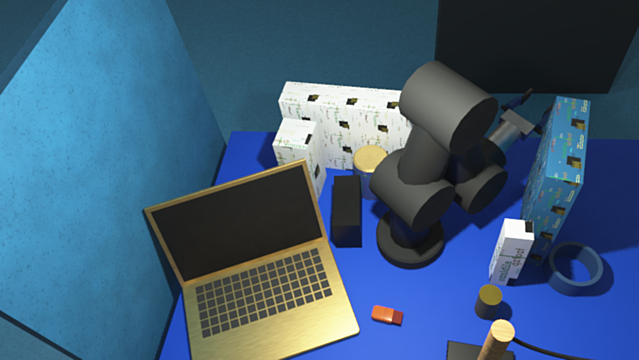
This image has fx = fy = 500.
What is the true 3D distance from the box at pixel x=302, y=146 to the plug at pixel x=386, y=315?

The vector from the box at pixel x=302, y=146 to the plug at pixel x=386, y=315 has a length of 36.1 centimeters.

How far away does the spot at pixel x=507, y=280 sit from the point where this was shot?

The distance between the lens and the spot at pixel x=507, y=280 is 93.5 centimeters.

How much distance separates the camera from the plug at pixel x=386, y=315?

From the lens, the plug at pixel x=386, y=315 is about 93.4 centimeters away.

